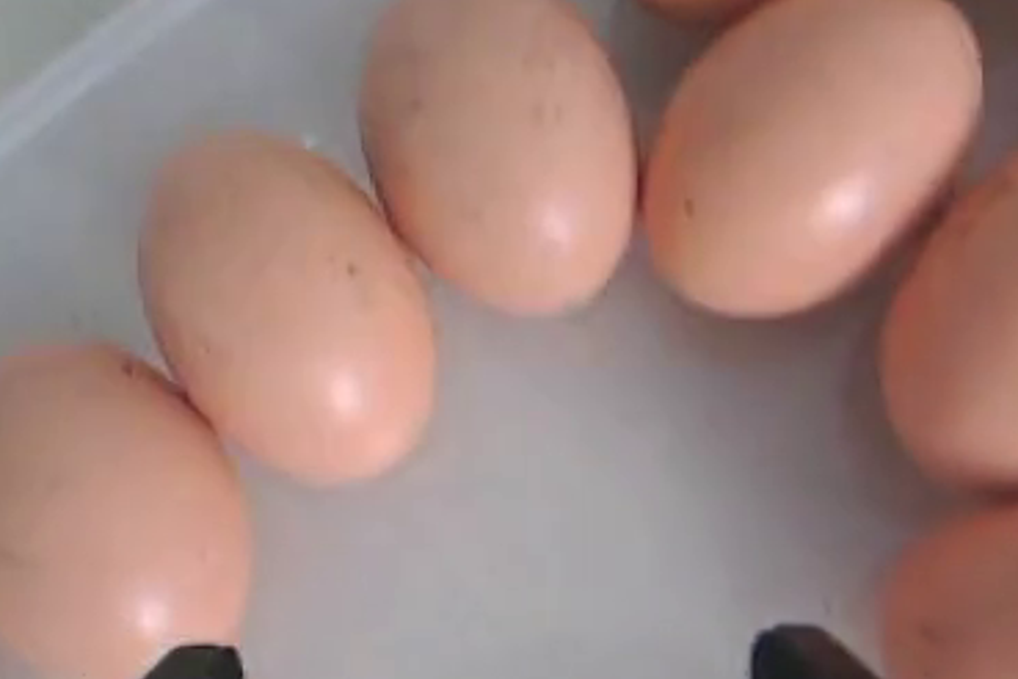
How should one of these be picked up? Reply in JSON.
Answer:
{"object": "egg", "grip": "gentle, around the sides", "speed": "slow", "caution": "the shell can crack, so avoid squeezing or knocking its neighbours"}
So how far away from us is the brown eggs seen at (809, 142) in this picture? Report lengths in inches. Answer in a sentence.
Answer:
The distance between the camera and the brown eggs seen at (809, 142) comes out to 7.5 in.
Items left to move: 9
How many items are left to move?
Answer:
There are 9 items left to move.
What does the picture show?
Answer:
Several brown eggs rest on a pale grey surface with a raised edge, with two dark gripper tips at the bottom of the view.
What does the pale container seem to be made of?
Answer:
Translucent plastic, it seems
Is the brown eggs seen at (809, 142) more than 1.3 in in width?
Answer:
Yes
